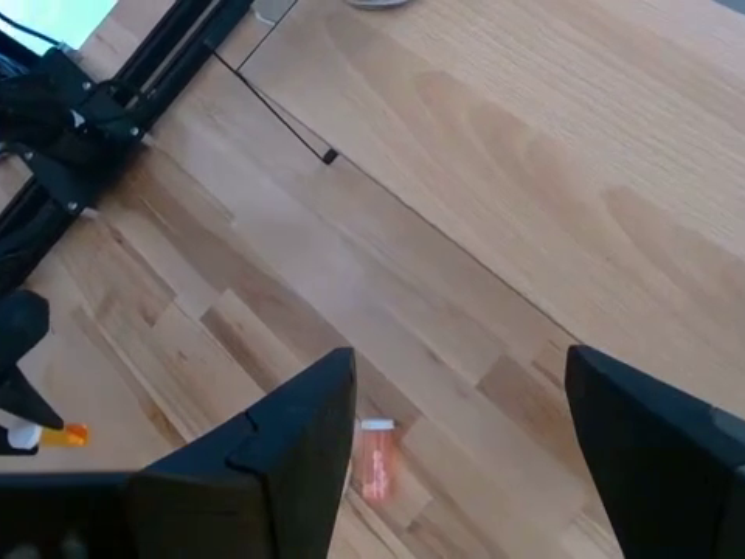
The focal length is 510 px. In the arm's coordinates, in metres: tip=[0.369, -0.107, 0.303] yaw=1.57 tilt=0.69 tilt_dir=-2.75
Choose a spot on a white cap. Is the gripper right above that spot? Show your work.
White cap: pixel (371, 424)
Spot straight below the gripper: (539, 397)
Offset right in the image ~ -0.145 m
Offset up in the image ~ -0.014 m
Image right, in the arm's axes = (cos(yaw), sin(yaw)) = (cos(1.57), sin(1.57)) = (0.001, 1.000)
Image up, in the arm's axes = (-sin(yaw), cos(yaw)) = (-1.000, 0.001)
Move = offset right * image right + offset up * image up = -0.145 * (0.001, 1.000) + (-0.014) * (-1.000, 0.001) = (0.014, -0.145) m
Goal = tip + move = (0.369, -0.107) + (0.014, -0.145) = (0.383, -0.252) m
Length of the move = sqrt(0.014**2 + (-0.145)**2) = 0.146 m
Lined up (within 0.02 m)? 0.146 >= 0.02, so no
